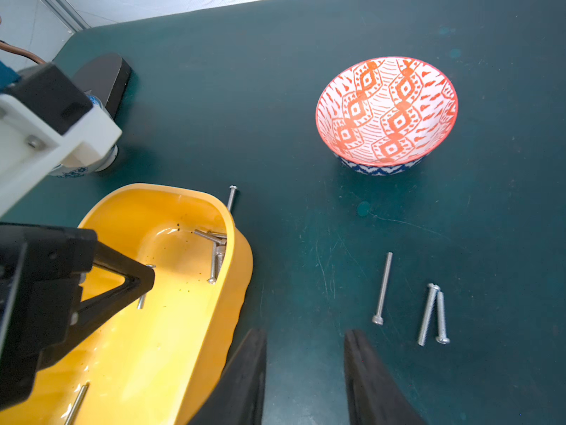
1. Depth to the spot at pixel <171, 336>, please. (in mm)
233 millimetres
2. does the spot at pixel <221, 163> exceed 200 millimetres in distance from the camera
Yes or no?
yes
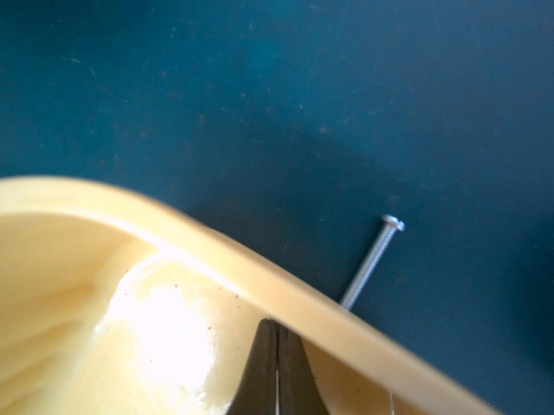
3. Depth to the spot at pixel <395, 44>, please. (in mm)
108 millimetres
4. does the spot at pixel <203, 397> exceed 200 millimetres in distance from the camera
Yes or no?
no
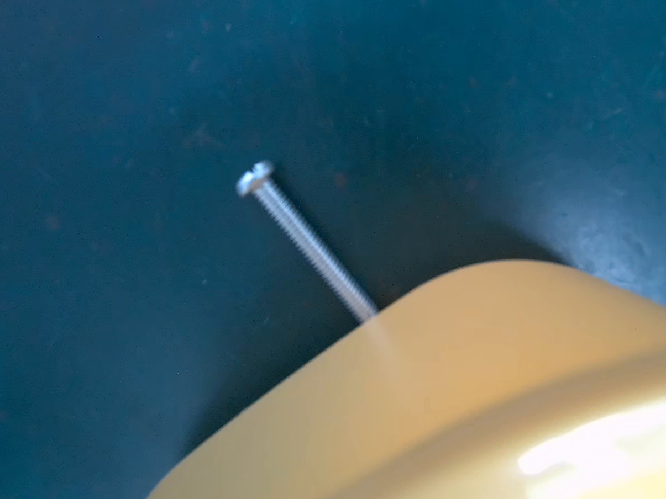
5. Depth to the spot at pixel <163, 173>, please. (in mm)
87 millimetres
6. does the spot at pixel <102, 410> exceed 200 millimetres in distance from the camera
Yes or no?
no
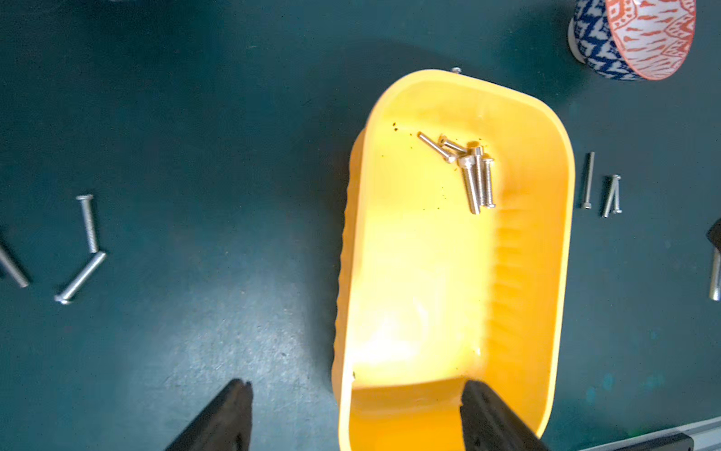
7. Depth to the spot at pixel <194, 65>, please. (in mm)
196 millimetres
8. does the spot at pixel <641, 21> exceed 120 millimetres in distance from the camera
Yes or no?
yes
